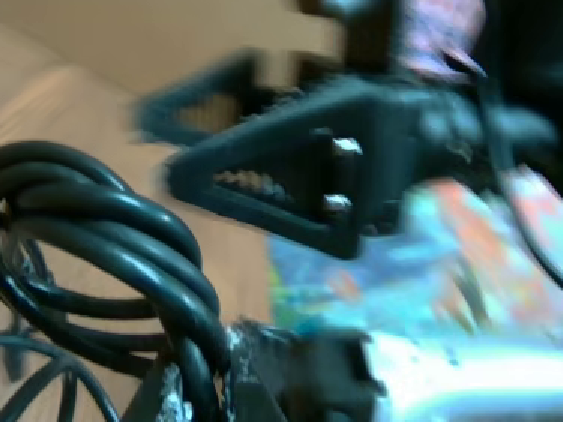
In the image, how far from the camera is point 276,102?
10.01 inches

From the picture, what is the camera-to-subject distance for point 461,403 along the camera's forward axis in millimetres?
399

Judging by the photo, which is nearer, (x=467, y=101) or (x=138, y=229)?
(x=138, y=229)

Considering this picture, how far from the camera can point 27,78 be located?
0.682 m

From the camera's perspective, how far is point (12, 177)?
89 millimetres

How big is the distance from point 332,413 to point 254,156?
0.907 ft

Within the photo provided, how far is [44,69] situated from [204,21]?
26.6 cm

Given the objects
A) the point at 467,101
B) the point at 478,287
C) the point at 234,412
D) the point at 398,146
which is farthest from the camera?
the point at 478,287

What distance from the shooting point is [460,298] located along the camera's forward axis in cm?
117.5

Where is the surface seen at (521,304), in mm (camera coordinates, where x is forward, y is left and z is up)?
(1186, -535, -209)

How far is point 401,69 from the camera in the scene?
0.204 meters

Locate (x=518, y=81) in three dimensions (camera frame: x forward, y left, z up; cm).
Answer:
(23.2, -10.5, 5.8)

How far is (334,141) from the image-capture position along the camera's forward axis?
17.2cm

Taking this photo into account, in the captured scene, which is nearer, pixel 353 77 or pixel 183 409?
pixel 183 409

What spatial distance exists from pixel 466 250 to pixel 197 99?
3.151 ft

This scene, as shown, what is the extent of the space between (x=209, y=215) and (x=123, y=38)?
32.8cm

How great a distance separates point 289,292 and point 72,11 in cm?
74.3

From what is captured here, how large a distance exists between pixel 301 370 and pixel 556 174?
0.772ft

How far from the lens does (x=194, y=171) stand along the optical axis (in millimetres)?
162

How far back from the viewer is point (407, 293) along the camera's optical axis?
45.88 inches

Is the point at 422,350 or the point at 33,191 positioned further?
the point at 422,350

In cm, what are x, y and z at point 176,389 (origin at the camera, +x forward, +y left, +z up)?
(7.4, 1.6, -2.7)

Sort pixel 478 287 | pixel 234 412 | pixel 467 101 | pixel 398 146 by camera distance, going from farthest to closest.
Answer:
pixel 478 287
pixel 467 101
pixel 398 146
pixel 234 412
